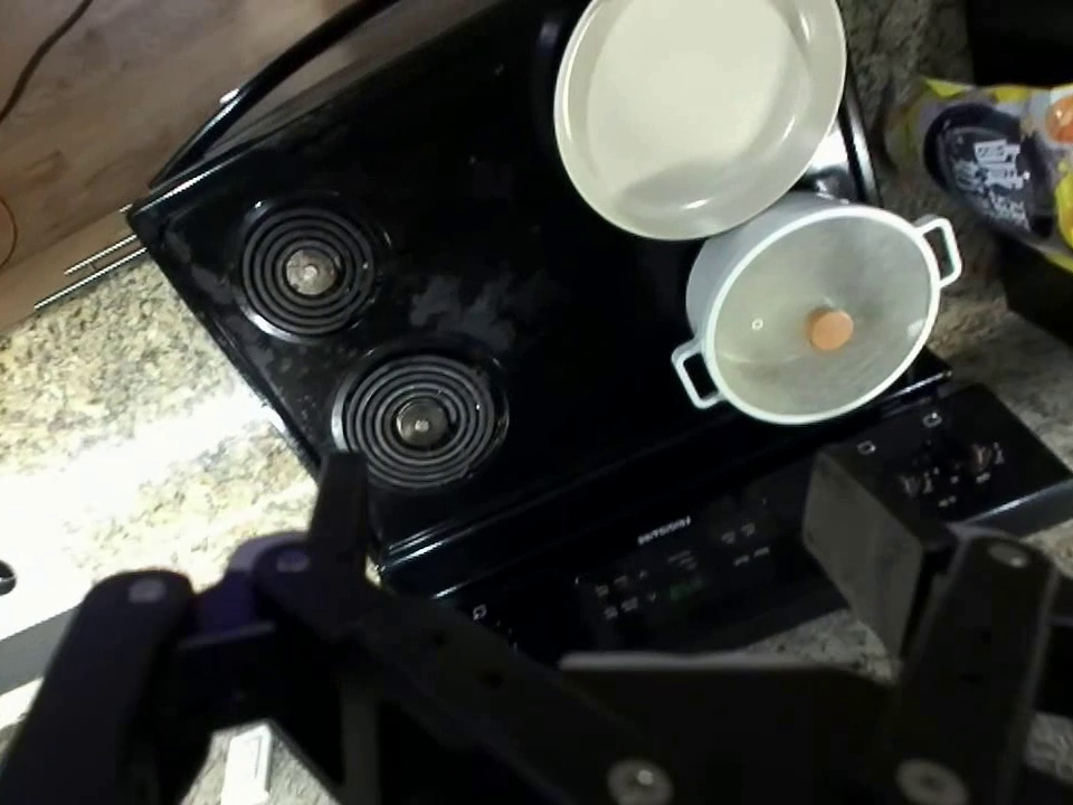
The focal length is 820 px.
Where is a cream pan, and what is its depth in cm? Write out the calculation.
Position in the image: (695, 100)
Edge pixels: (556, 120), (832, 120)
Size in the image = 832 - 556 = 276 px
Real size ≈ 29.7 cm
Depth = focal length * real size / size in the image = 820 * 29.7 / 276 = 88.2 cm
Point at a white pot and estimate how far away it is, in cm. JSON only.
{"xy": [822, 313], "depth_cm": 88.2}
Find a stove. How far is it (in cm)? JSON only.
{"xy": [493, 257], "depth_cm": 96.3}
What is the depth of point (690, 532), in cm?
98.4
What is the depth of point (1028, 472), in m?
0.827
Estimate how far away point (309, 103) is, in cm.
87.8
